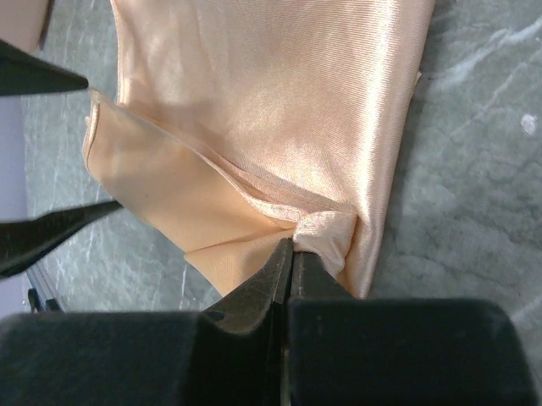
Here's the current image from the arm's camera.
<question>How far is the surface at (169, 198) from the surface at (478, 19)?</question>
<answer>about 17.2 cm</answer>
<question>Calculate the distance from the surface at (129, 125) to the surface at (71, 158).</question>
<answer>about 20.9 cm</answer>
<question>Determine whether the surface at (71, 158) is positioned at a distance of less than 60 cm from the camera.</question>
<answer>yes</answer>
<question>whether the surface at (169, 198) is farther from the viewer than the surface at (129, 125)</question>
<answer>no</answer>
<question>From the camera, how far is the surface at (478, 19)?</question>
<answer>about 9.7 cm</answer>
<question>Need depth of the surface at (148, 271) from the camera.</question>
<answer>about 29.2 cm</answer>
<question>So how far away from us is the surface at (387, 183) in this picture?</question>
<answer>about 12.3 cm</answer>
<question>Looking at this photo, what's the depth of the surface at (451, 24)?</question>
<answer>about 10.3 cm</answer>
